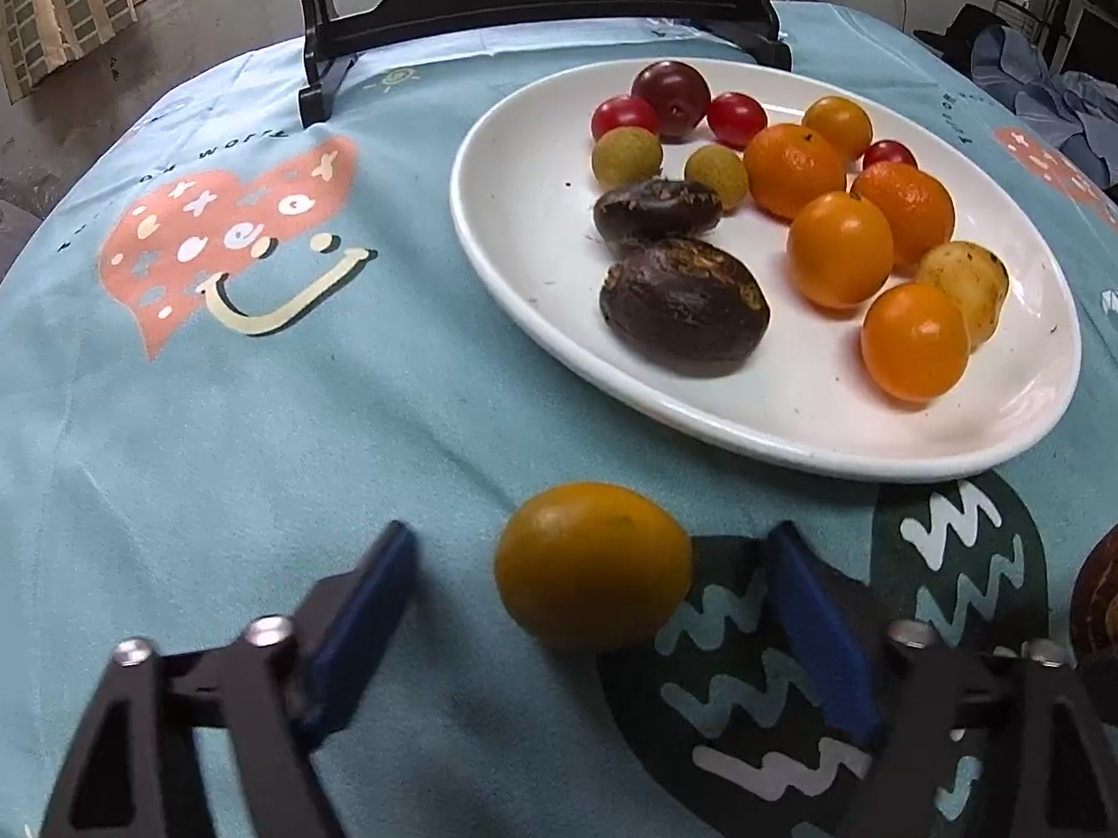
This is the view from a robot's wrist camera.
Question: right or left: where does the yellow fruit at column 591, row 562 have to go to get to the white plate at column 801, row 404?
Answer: right

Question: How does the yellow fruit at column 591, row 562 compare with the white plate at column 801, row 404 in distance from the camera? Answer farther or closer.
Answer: closer

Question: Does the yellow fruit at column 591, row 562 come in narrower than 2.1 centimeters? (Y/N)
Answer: N

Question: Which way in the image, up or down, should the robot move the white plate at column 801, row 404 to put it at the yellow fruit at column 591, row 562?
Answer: down

